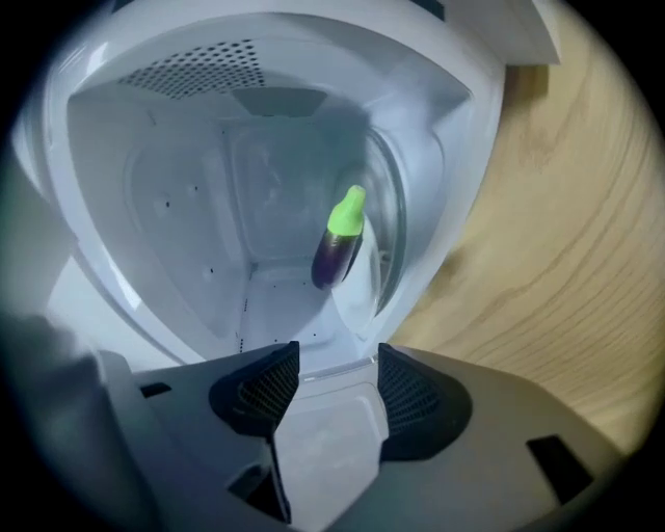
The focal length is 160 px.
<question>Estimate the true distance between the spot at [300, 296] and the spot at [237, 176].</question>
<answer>Roughly 248 millimetres.</answer>
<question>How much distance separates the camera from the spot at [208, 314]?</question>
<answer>Roughly 156 millimetres.</answer>
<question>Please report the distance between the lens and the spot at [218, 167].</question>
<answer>Roughly 186 millimetres.</answer>
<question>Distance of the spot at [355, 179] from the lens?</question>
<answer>Roughly 171 millimetres.</answer>
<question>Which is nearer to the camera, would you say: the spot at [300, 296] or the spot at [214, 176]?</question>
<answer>The spot at [214, 176].</answer>
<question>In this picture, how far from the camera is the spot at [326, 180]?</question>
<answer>Roughly 259 millimetres.</answer>
